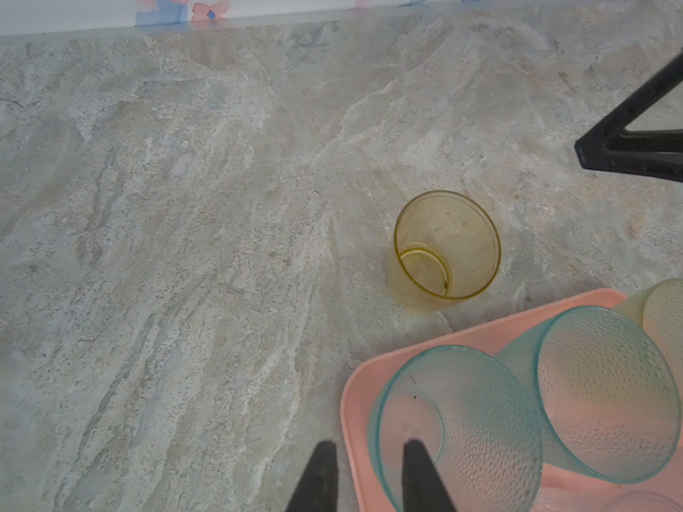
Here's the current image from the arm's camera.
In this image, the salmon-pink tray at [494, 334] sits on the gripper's right.
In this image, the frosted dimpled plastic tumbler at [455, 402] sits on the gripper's right.
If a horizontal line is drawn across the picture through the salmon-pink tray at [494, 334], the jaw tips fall below it.
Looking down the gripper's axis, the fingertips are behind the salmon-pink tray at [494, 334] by 19.0 cm.
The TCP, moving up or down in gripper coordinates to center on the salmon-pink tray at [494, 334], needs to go 12.4 cm down.
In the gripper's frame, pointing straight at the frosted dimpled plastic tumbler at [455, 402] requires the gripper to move down.
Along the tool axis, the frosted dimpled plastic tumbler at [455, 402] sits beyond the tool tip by 7.2 cm.
